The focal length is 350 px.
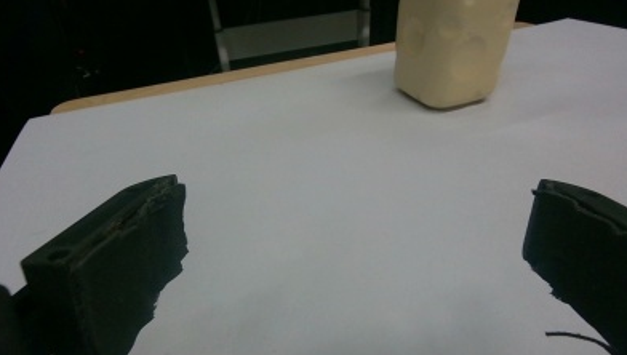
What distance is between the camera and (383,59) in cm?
46.1

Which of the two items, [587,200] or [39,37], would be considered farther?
[39,37]

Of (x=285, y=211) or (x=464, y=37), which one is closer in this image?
(x=285, y=211)

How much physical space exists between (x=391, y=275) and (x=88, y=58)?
1.79 meters

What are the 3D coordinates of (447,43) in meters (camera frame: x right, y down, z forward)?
(0.113, -0.113, 0.290)

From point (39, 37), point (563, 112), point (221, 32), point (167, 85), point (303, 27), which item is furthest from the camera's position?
point (303, 27)

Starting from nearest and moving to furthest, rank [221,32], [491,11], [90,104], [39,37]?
[491,11], [90,104], [39,37], [221,32]

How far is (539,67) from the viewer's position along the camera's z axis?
411 mm

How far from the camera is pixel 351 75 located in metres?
0.42

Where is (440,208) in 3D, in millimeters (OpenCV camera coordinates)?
(82, 20, 222)

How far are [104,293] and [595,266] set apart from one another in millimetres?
96

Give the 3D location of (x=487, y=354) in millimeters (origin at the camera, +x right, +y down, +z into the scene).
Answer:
(75, 76, 147)

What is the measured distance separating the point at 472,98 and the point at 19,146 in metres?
0.42

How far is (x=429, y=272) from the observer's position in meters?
0.18

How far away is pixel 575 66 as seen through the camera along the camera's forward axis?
0.41 m

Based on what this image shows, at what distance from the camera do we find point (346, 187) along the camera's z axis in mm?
245

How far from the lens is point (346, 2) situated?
1741 millimetres

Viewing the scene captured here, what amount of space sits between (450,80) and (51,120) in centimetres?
39.6

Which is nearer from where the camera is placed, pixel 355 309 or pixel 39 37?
pixel 355 309

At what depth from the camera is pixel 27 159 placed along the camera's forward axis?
0.987ft

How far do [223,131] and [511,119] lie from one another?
10.40 inches

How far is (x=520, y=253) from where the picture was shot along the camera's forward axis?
0.19m
